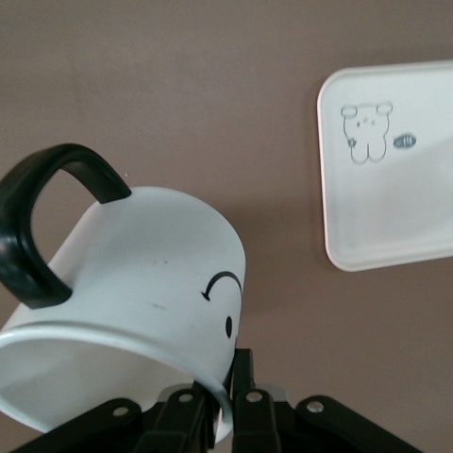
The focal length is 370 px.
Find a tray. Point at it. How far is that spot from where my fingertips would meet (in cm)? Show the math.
Where the fingertips would meet: at (229, 368), depth ≈ 16.4 cm
Tray: at (405, 198), depth ≈ 42.4 cm
Forward = object depth - fingertip depth = 42.4 - 16.4 = 26.0 cm
Right of the fingertips ≈ 18.8 cm
Down from the fingertips ≈ -9.9 cm
Straight-line distance = √(forward² + right² + down²) = √(26.0² + 18.8² + (-9.9)²) = 33.6 cm
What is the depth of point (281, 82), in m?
0.376
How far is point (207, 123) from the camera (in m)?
0.374
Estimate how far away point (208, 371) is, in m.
0.117
